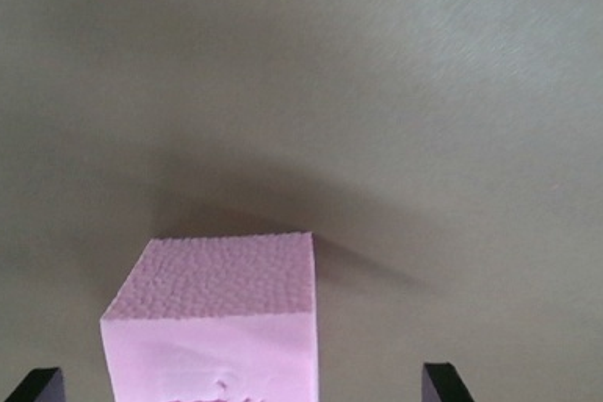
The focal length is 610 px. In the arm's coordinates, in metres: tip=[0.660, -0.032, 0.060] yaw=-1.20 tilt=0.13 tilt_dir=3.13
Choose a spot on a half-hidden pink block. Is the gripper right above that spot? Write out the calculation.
Half-hidden pink block: at (209, 326)
Spot straight below the gripper: (244, 376)
Gap right in the picture ≈ -0.008 m
Gap up in the picture ≈ 0.018 m
Picture right, in the arm's axes = (cos(yaw), sin(yaw)) = (cos(-1.20), sin(-1.20)) = (0.362, -0.932)
Picture up, in the arm's axes = (-sin(yaw), cos(yaw)) = (0.932, 0.362)
Move = gap right · picture right + gap up · picture up = -0.008 · (0.362, -0.932) + 0.018 · (0.932, 0.362) = (0.014, 0.014) m
Goal = tip + move = (0.660, -0.032) + (0.014, 0.014) = (0.674, -0.018) m
Length of the move = √(0.014² + 0.014²) = 0.01980 m
Lined up (within 0.02 m)? 0.01980 < 0.02, so yes
